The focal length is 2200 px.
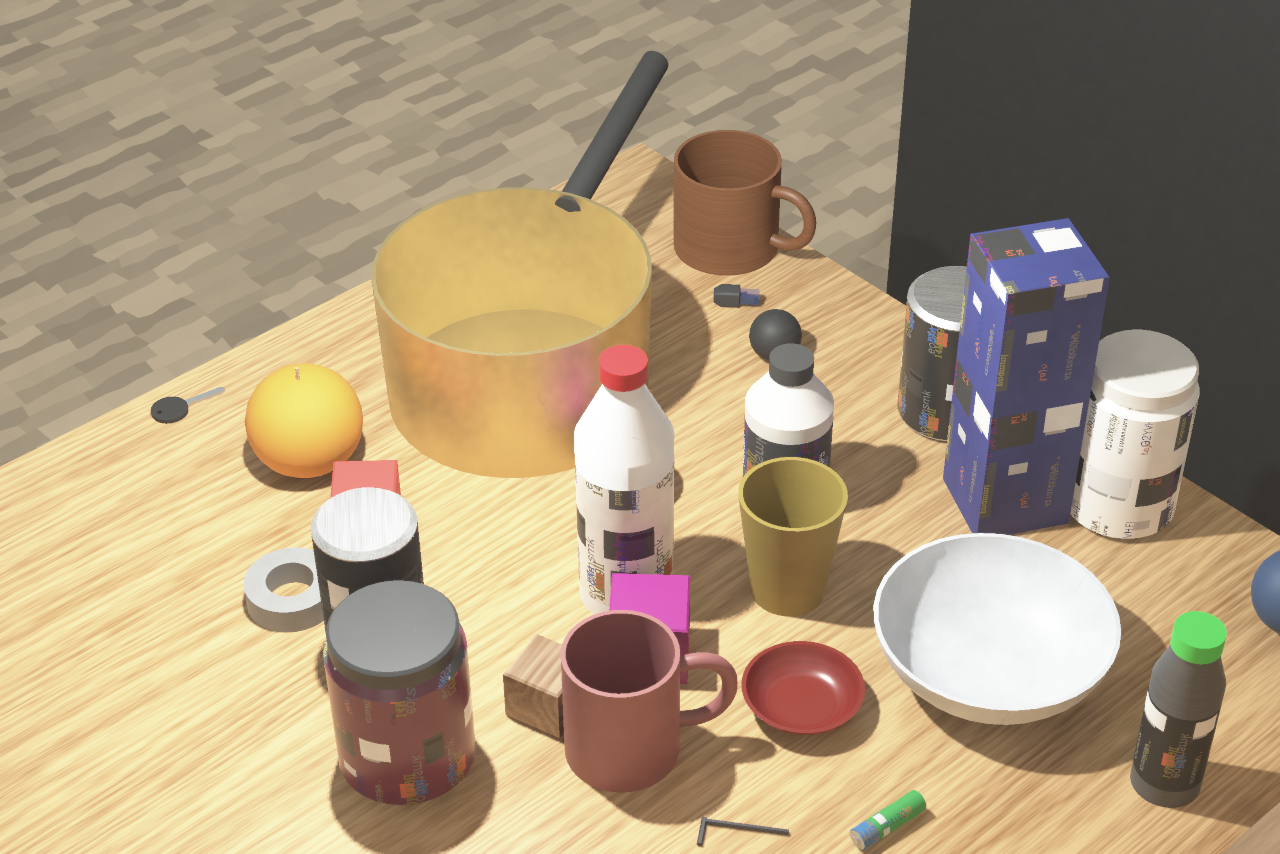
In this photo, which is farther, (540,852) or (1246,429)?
(1246,429)

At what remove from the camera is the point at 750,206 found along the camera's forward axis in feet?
5.609

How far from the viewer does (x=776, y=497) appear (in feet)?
4.808

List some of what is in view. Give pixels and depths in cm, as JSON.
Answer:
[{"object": "battery", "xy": [887, 819], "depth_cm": 131.8}, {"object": "jar", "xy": [399, 692], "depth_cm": 127.8}]

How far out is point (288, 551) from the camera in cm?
148.8

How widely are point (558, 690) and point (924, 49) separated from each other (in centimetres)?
95.8

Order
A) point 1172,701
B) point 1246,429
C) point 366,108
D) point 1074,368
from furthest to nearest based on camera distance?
point 366,108, point 1246,429, point 1074,368, point 1172,701

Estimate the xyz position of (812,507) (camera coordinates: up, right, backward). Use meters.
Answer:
(-0.054, 0.115, -1.466)

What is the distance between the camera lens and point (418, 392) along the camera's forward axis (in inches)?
60.93

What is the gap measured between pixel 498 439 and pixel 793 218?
1474 mm

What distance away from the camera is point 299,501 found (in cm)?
155.3

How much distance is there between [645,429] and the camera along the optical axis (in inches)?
53.84

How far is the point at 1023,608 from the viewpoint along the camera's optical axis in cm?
145.4

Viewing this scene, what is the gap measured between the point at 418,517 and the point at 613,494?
0.683 feet

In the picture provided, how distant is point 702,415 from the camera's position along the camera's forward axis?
1621 mm

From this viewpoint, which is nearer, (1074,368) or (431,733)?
(431,733)

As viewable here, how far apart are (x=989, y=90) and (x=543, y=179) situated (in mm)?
1079

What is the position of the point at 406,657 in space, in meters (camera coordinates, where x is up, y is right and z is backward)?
(-0.134, -0.136, -1.277)
